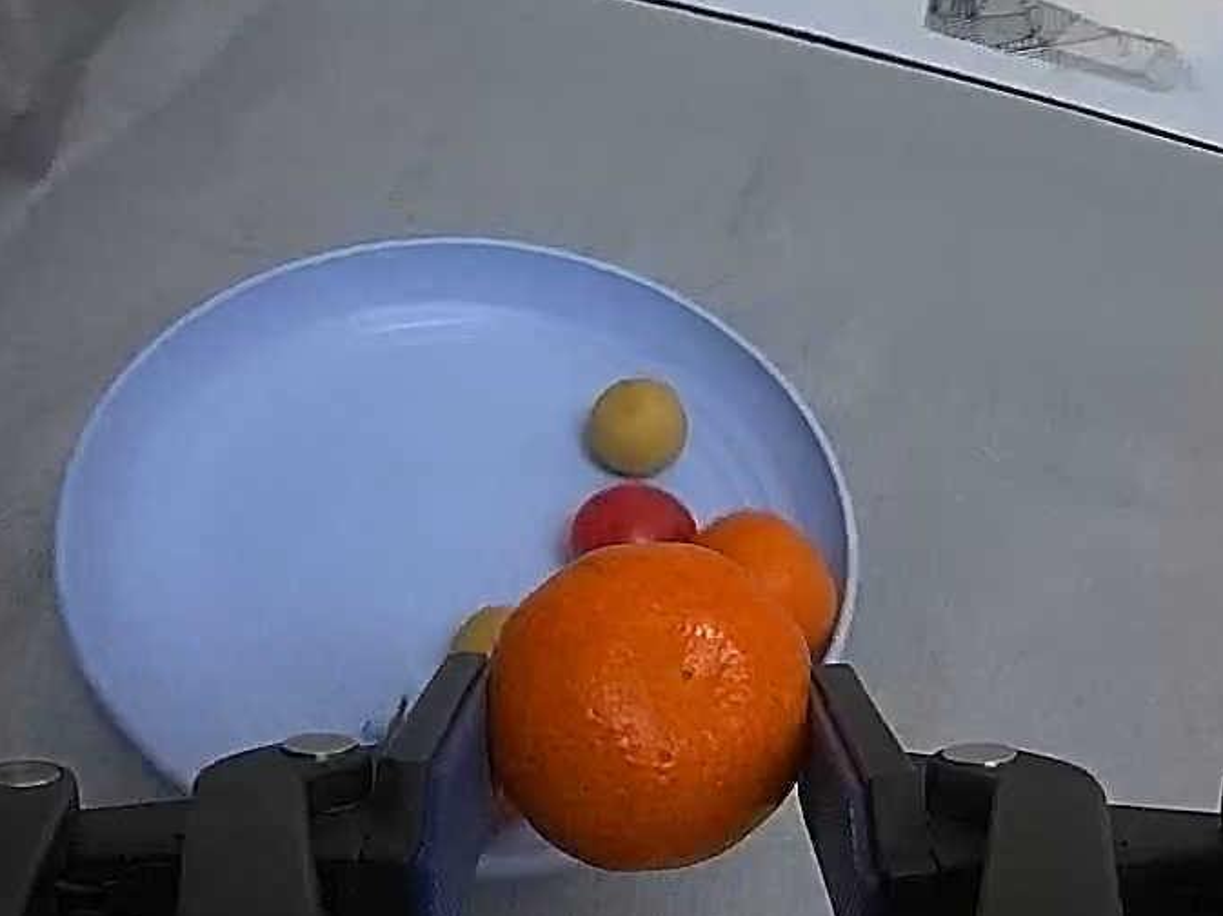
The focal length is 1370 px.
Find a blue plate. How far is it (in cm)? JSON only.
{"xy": [348, 453], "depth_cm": 35.2}
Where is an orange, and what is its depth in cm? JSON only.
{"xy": [649, 682], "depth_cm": 12.4}
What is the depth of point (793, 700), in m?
0.129
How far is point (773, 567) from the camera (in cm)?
30.2
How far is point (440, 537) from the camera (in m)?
0.338
